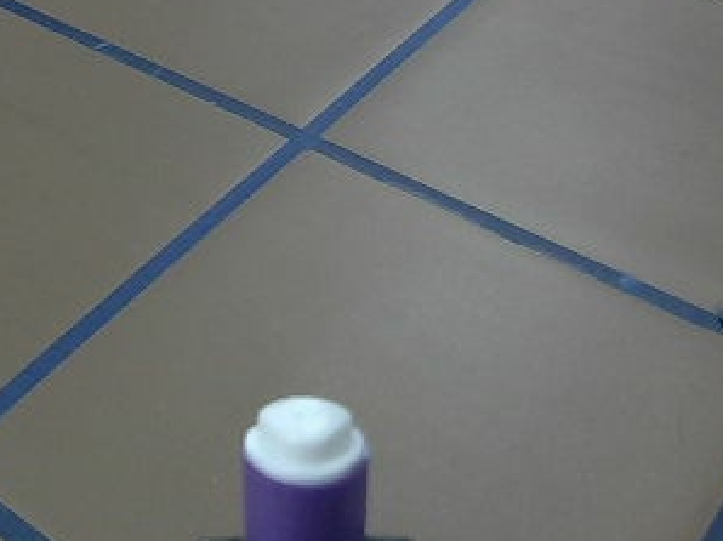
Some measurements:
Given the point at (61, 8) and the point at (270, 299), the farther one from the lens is the point at (61, 8).
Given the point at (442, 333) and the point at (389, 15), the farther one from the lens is the point at (389, 15).
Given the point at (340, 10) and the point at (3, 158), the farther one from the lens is the point at (340, 10).
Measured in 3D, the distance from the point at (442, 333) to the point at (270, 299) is 7.4 centimeters.
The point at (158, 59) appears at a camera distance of 60.6 centimeters.
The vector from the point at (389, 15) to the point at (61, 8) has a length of 19.1 centimeters.
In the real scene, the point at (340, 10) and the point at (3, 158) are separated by 21.5 centimeters, point to point.
